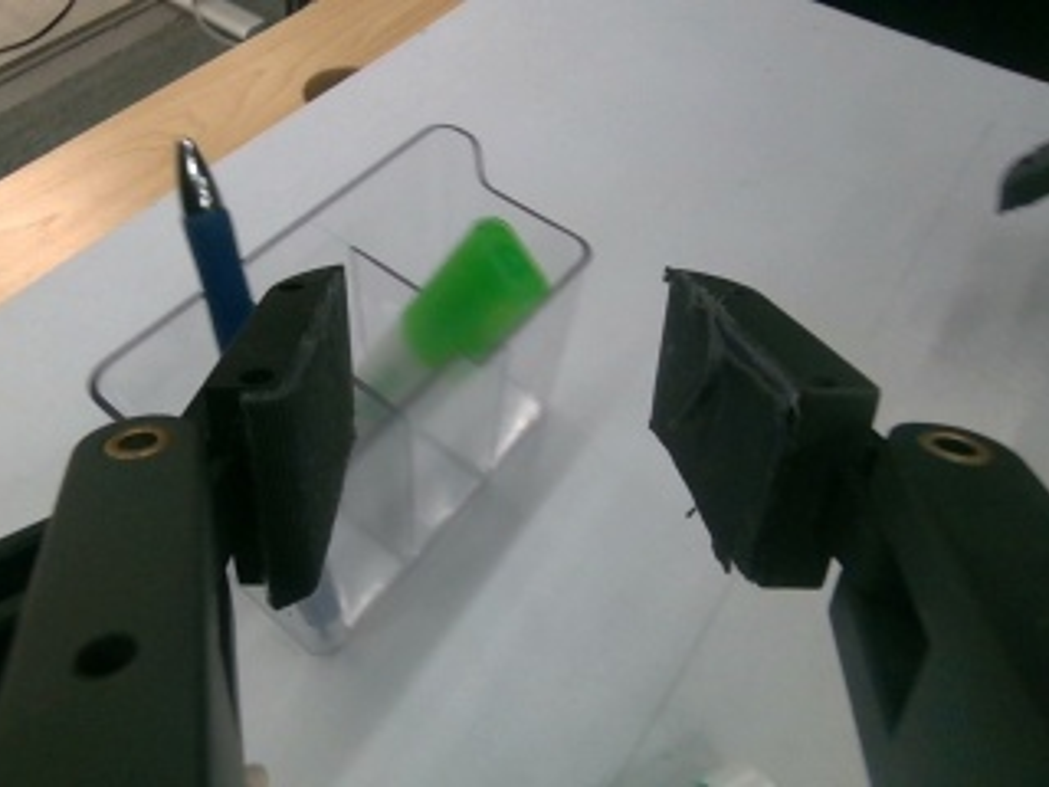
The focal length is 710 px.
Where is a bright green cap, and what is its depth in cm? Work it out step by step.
Pixel: (486, 290)
Endpoints: (417, 354), (523, 248)
Span in pixels = √((523 - 417)² + (354 - 248)²) = 150 px
True span ≈ 3.7 cm
Distance from the camera = focal length × true span / span in pixels = 710 × 3.7 / 150 = 17.5 cm
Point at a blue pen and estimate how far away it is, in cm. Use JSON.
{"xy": [204, 214], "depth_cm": 15.9}
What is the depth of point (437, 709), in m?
0.216
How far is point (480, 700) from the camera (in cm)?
21.8
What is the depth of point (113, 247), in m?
0.319
